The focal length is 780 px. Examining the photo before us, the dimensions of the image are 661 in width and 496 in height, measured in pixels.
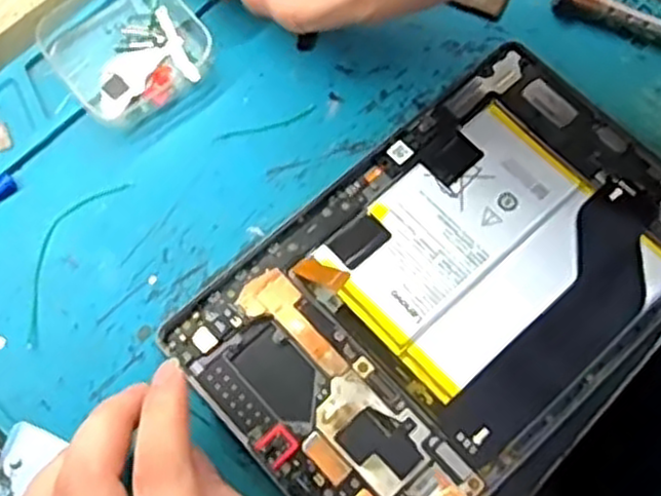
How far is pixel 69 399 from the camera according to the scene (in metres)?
0.29

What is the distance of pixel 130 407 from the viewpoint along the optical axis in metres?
0.26

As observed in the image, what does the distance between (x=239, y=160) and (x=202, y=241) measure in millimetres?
40

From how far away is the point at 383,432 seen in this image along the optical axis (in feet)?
0.95

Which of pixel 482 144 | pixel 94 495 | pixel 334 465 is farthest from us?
pixel 482 144

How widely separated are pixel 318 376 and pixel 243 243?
0.209ft

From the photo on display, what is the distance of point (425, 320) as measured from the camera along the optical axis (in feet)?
1.01

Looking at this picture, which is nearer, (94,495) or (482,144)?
(94,495)

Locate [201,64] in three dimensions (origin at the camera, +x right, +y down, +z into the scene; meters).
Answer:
(-0.058, -0.081, 0.342)

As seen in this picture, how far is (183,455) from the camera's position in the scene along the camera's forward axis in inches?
9.41

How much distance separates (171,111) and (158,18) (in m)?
0.05

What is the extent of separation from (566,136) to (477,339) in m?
0.10

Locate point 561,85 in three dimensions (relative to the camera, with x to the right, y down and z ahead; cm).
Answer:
(10.0, -7.1, 34.9)

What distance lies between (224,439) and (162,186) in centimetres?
10.9

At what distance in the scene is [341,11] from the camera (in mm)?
309

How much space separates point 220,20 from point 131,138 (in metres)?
0.07

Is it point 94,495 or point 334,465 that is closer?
point 94,495

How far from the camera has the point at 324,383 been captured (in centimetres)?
29.6

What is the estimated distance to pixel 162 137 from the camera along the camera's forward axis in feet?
1.10

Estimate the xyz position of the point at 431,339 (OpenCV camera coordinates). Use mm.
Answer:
(38, 35, 305)

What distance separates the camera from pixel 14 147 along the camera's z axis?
326mm

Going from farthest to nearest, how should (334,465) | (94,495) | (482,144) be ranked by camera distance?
1. (482,144)
2. (334,465)
3. (94,495)
